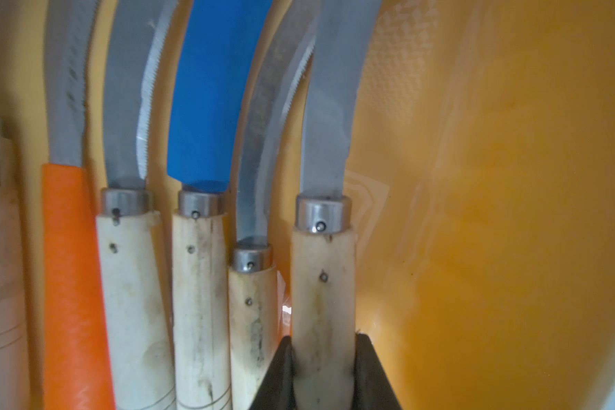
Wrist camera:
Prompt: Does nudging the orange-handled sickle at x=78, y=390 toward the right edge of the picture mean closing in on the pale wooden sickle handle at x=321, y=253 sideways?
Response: yes

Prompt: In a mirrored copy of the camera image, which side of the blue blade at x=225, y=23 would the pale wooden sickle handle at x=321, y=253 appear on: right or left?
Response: left

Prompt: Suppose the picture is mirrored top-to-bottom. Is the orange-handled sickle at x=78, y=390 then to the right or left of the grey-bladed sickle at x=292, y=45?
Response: left

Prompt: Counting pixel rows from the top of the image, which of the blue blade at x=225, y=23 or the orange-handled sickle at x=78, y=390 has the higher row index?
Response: the orange-handled sickle

